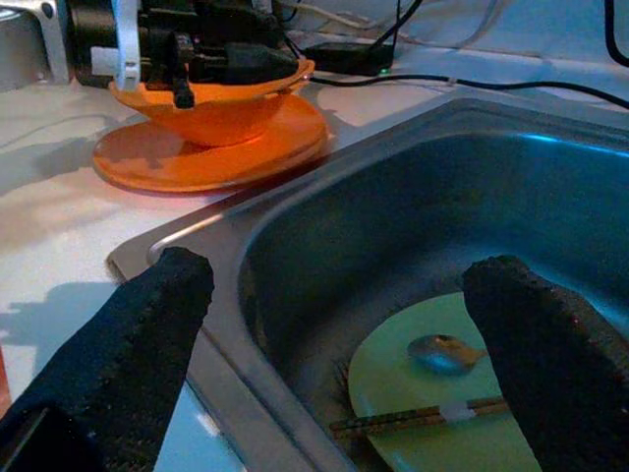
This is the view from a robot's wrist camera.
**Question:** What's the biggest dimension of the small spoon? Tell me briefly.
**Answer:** About 5.7 centimetres.

